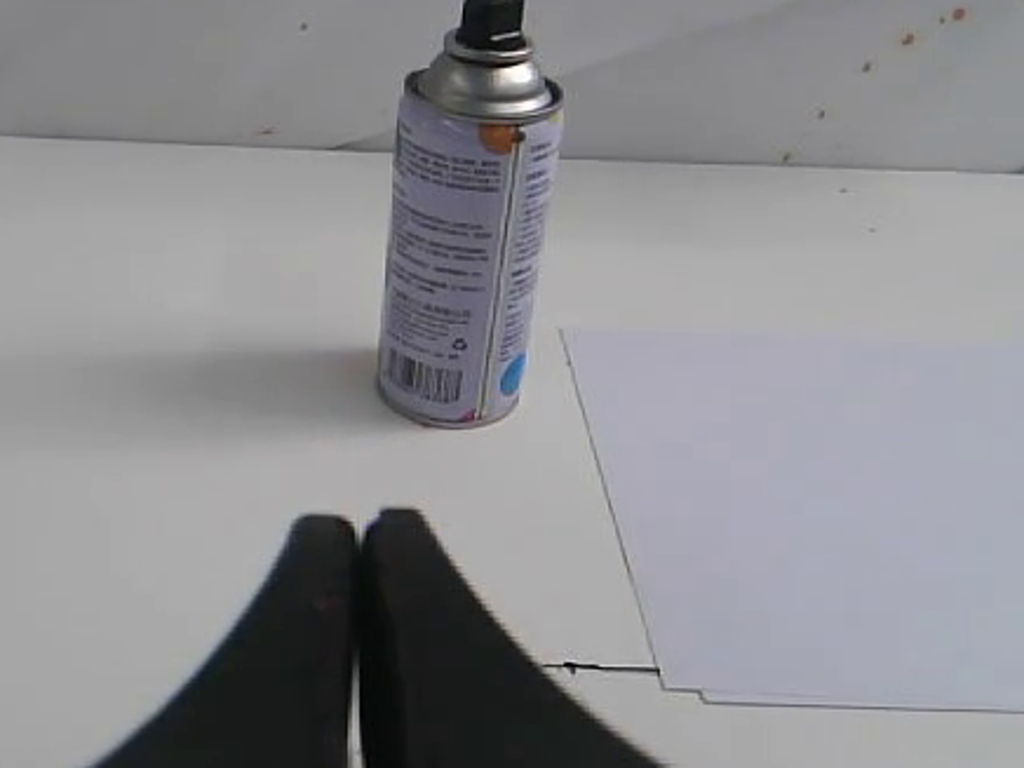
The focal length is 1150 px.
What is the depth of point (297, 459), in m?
0.436
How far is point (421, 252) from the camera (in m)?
0.428
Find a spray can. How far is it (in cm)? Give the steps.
Pixel: (466, 243)
Endpoints: (392, 199), (546, 216)
Span in pixels = √((546 - 392)² + (216 - 199)²) = 155 px
Actual span ≈ 5.7 cm
Depth = focal length × actual span / span in pixels = 1150 × 5.7 / 155 = 42.3 cm
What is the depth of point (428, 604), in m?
0.098
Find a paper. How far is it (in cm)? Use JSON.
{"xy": [849, 513], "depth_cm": 42.7}
